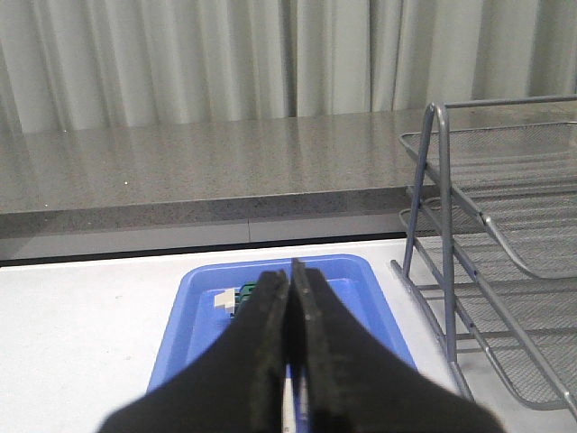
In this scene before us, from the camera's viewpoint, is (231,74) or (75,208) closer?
(75,208)

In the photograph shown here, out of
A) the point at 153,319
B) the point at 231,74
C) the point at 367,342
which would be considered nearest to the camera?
the point at 367,342

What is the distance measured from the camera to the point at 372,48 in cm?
119.4

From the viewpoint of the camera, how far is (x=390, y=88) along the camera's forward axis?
1224 mm

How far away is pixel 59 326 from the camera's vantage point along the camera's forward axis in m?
0.582

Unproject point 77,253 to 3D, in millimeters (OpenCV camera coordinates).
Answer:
(-352, 96, 742)

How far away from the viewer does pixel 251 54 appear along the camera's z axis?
120.4 cm

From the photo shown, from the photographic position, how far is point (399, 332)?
0.497m

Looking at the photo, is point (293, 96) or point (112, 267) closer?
point (112, 267)

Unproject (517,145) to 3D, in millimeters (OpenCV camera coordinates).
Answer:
(338, -75, 659)

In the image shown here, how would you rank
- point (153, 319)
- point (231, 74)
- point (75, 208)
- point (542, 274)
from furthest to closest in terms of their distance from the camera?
1. point (231, 74)
2. point (75, 208)
3. point (153, 319)
4. point (542, 274)

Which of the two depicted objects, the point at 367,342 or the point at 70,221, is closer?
the point at 367,342

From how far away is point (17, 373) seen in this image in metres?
0.507

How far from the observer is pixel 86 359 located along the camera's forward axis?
1.713 ft

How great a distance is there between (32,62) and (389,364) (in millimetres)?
1350

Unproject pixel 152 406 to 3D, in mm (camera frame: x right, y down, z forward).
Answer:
(-19, 30, 63)

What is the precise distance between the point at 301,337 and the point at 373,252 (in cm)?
64.2

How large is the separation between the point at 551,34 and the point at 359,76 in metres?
0.524

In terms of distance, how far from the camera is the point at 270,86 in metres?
1.211

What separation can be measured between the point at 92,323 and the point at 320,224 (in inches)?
14.68

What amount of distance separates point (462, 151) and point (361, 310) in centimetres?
28.1

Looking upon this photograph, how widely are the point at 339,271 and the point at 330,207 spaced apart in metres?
0.126

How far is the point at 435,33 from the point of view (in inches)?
47.54
